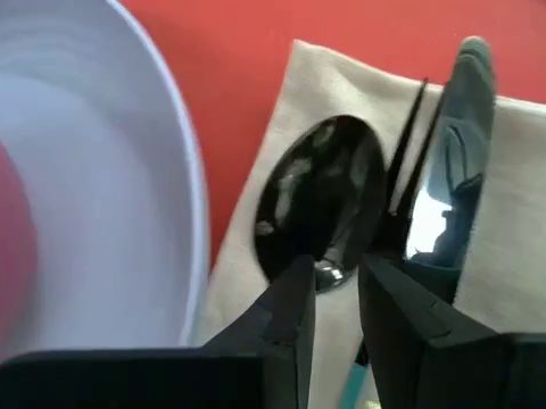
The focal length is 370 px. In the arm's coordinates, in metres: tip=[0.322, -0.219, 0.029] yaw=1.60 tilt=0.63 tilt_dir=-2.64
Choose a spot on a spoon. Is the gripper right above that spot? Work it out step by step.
Spoon: at (309, 222)
Going straight down, the gripper lands at: (342, 269)
Gap right in the image ≈ -0.010 m
Gap up in the image ≈ 0.015 m
Image right, in the arm's axes = (cos(yaw), sin(yaw)) = (cos(1.60), sin(1.60)) = (-0.029, 1.000)
Image up, in the arm's axes = (-sin(yaw), cos(yaw)) = (-1.000, -0.029)
Move = gap right × image right + gap up × image up = -0.010 × (-0.029, 1.000) + 0.015 × (-1.000, -0.029) = (-0.015, -0.010) m
New position = tip + move = (0.322, -0.219) + (-0.015, -0.010) = (0.307, -0.229) m
Distance to move = √((-0.015)² + (-0.010)²) = 0.018 m
Lined up (within 0.02 m)? 0.018 < 0.02, so yes
